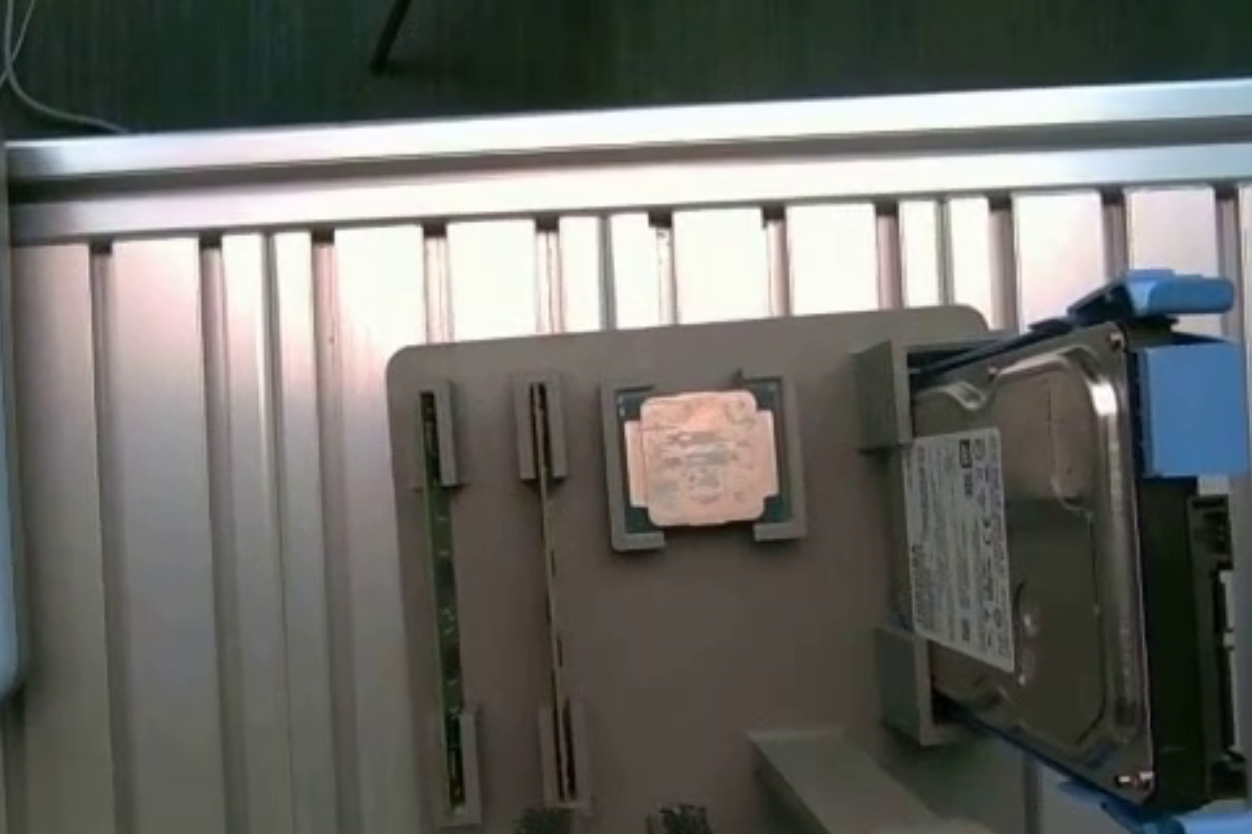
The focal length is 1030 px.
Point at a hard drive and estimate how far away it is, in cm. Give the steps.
Pixel: (1070, 571)
Edge pixels: (1054, 337), (1084, 780)
Span in pixels = √((1084 − 1054)² + (780 − 337)²) = 444 px
Physical span ≈ 10.1 cm
Depth = focal length × physical span ÷ span in pixels = 1030 × 10.1 ÷ 444 = 23.4 cm
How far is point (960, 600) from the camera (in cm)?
28.8
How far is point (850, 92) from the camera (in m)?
1.181
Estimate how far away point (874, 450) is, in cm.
35.0
